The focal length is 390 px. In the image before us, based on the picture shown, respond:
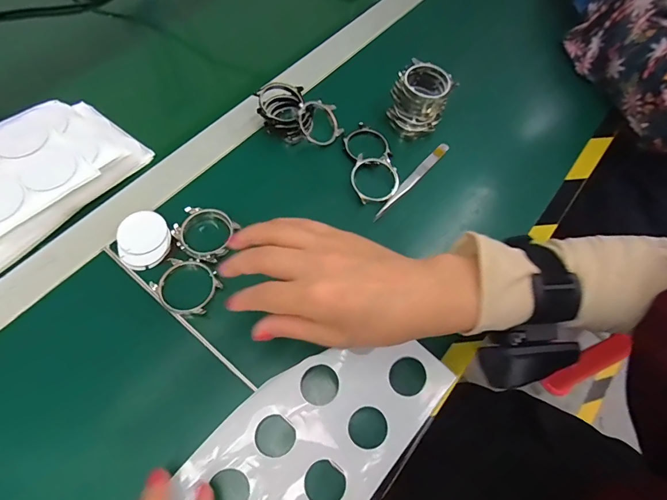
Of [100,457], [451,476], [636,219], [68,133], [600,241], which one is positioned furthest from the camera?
[636,219]

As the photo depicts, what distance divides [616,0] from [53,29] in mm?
680

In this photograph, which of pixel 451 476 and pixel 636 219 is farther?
pixel 636 219

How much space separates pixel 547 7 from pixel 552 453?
22.81 inches

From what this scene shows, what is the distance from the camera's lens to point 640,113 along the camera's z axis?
42.6 centimetres

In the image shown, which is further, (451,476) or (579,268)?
(451,476)

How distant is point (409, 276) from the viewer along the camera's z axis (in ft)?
0.793

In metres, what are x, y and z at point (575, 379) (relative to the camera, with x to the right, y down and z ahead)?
(0.625, 0.335, 1.003)

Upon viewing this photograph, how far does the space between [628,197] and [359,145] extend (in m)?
0.455

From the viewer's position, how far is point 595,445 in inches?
16.52

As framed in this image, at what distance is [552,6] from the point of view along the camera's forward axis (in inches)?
21.35

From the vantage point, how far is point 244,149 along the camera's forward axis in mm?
413

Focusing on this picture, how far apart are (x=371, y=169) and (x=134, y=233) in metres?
0.229

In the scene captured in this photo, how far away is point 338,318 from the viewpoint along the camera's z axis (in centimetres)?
22.6

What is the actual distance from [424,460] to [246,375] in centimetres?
27.7

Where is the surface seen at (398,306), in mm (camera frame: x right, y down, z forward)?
(39, 34, 232)

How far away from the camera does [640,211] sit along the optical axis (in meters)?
0.591

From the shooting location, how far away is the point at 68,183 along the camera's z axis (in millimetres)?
329

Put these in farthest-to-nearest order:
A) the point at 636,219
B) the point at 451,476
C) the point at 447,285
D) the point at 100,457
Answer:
1. the point at 636,219
2. the point at 451,476
3. the point at 100,457
4. the point at 447,285

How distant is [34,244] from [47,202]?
0.047 metres

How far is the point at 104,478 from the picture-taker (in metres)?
0.383

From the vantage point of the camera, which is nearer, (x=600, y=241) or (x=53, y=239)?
(x=600, y=241)

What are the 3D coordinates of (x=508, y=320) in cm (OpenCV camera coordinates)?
(10.9, 4.4, 24.1)
